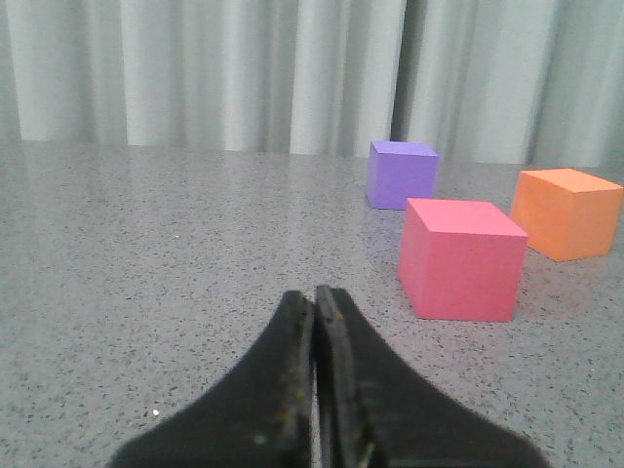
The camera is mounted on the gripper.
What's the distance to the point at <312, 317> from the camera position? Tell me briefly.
It's roughly 11.3 cm from the lens.

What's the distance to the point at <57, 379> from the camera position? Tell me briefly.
It's roughly 23.4 cm from the lens.

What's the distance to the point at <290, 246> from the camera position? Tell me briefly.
It's roughly 39.6 cm from the lens.

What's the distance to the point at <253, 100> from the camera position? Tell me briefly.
It's roughly 69.5 cm from the lens.

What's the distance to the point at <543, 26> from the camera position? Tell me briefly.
It's roughly 65.9 cm from the lens.

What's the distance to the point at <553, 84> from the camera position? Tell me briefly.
It's roughly 72.4 cm from the lens.

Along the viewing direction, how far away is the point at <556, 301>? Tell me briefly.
It's 33.6 cm away.

